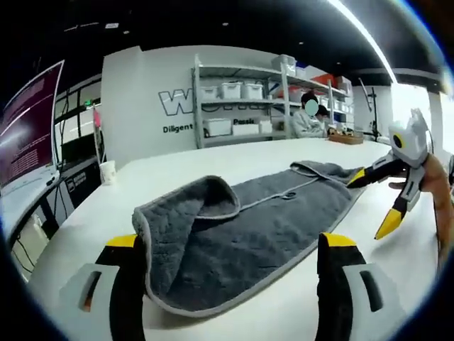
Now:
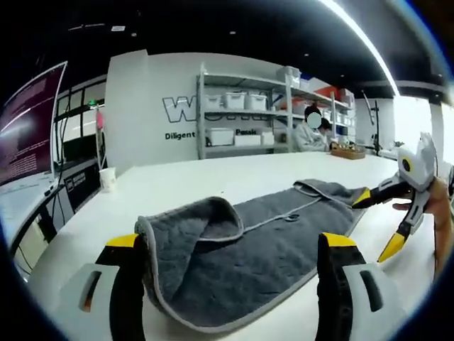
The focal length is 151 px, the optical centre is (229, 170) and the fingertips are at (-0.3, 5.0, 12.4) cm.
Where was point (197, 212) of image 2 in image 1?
[194, 193]
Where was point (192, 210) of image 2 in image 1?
[188, 191]
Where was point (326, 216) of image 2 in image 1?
[323, 194]
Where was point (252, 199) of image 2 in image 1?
[249, 180]
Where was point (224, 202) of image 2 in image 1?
[220, 181]
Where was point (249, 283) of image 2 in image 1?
[246, 258]
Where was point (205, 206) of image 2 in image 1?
[201, 186]
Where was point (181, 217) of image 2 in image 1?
[179, 199]
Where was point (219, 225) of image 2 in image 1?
[216, 205]
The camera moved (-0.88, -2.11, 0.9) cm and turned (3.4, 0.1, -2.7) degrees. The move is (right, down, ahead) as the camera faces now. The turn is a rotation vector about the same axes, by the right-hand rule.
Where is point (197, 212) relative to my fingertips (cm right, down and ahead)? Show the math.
Same point in image 1: (194, 193)
Lens distortion: too large to triangulate
Estimated depth ≈ 23.9 cm
Right of the camera ≈ -5.3 cm
Down from the camera ≈ 7.0 cm
From the fingertips = (right, down, depth) − fingertips = (-5.3, 7.0, 23.9) − (-0.3, 5.0, 12.4) = (-5.0, 2.0, 11.5) cm
Between the fingers? no
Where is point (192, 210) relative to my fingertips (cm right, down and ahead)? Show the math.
Same point in image 1: (188, 191)
Lens distortion: too large to triangulate
Estimated depth ≈ 23.5 cm
Right of the camera ≈ -6.1 cm
Down from the camera ≈ 6.6 cm
From the fingertips = (right, down, depth) − fingertips = (-6.1, 6.6, 23.5) − (-0.3, 5.0, 12.4) = (-5.8, 1.6, 11.1) cm
Between the fingers? no
